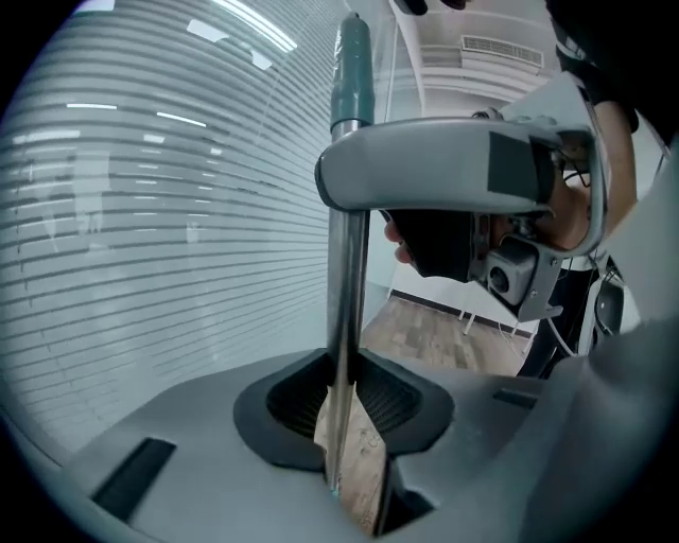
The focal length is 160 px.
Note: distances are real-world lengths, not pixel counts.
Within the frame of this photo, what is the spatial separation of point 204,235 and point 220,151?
0.14 meters

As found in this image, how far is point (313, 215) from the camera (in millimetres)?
418

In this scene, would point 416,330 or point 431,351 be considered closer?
point 431,351

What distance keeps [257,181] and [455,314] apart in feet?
7.00

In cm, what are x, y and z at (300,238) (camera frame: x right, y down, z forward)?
(-10.5, -8.4, 40.1)

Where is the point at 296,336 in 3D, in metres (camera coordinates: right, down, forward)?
(-0.149, 0.220, 0.498)

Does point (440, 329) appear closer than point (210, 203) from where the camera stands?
No

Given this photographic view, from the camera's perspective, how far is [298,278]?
17.16 inches

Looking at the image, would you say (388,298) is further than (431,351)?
Yes

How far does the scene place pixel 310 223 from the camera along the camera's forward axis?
1.359 feet

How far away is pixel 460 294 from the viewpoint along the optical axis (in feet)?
5.15

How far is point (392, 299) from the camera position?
190.0 centimetres

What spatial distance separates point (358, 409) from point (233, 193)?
846mm

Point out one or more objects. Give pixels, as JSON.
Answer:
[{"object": "broom handle", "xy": [342, 264]}]

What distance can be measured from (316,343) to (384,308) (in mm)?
1154

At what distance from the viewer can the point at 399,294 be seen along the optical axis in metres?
1.99

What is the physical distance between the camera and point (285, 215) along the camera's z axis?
1.117ft

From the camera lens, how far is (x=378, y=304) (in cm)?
146.7
